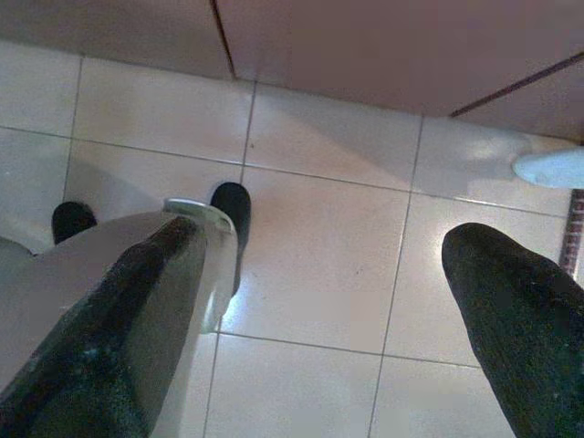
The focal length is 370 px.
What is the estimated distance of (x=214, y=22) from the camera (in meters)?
0.38

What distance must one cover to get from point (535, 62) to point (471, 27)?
0.09m

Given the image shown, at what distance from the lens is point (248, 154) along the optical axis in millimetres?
624

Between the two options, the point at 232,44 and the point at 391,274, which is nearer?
the point at 232,44

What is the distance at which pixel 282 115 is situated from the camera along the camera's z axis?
62.1 centimetres

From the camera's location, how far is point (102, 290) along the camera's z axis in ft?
0.22

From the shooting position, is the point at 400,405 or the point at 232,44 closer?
the point at 232,44

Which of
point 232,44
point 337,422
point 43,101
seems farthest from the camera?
point 337,422

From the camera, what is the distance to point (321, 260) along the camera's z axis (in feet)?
2.13

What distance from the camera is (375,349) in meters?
0.67

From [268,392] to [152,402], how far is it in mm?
667

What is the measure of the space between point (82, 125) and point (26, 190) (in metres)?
0.14

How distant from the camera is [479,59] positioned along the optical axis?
1.195 feet

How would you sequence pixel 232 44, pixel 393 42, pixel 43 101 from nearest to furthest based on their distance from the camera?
1. pixel 393 42
2. pixel 232 44
3. pixel 43 101

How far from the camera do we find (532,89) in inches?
16.43

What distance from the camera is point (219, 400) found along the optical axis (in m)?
0.67

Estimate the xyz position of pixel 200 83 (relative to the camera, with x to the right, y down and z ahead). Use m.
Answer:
(-0.147, -0.213, 0.605)

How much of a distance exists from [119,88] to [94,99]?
0.05m

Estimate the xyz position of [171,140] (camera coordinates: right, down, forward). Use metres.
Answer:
(-0.195, -0.121, 0.608)

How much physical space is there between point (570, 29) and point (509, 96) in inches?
6.81

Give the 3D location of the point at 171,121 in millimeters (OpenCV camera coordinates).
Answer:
(-195, -150, 606)

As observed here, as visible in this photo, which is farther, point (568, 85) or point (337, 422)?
point (337, 422)

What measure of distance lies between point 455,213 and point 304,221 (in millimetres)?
272
